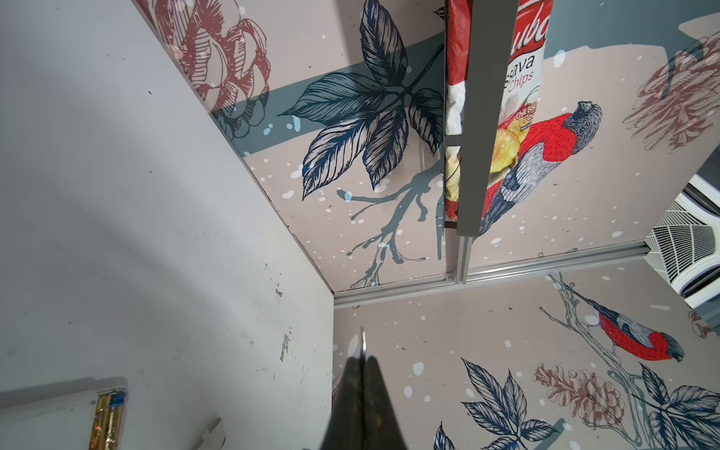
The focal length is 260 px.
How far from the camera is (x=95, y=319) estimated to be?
0.677ft

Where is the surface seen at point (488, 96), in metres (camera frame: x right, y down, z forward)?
(0.132, -0.124, 0.264)

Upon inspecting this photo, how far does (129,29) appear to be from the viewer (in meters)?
0.275

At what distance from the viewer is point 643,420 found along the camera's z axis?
55.6 centimetres

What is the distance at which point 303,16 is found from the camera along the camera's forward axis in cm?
34.7

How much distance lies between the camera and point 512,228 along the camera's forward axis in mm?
699

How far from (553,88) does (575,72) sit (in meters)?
0.034

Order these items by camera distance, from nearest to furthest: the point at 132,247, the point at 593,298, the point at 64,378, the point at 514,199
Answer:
the point at 64,378 < the point at 132,247 < the point at 514,199 < the point at 593,298

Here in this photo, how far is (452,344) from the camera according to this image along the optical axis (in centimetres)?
74.1

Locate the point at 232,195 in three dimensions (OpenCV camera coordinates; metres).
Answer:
(-0.200, -0.044, 0.405)

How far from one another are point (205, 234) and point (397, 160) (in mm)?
367

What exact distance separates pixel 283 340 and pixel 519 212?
24.37 inches

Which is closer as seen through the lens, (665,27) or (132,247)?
(132,247)

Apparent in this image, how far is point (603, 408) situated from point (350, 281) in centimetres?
66.8

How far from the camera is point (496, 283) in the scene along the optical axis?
810mm

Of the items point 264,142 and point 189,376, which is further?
point 264,142

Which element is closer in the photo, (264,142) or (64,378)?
(64,378)

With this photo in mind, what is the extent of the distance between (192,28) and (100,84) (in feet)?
0.540

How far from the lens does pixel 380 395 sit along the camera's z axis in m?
0.074

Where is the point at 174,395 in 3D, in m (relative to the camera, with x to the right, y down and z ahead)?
(-0.185, 0.159, 0.260)

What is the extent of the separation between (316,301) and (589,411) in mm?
671

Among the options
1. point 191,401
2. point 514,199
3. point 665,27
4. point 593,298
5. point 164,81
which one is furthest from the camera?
point 593,298

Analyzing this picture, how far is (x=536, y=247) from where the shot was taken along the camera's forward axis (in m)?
0.764
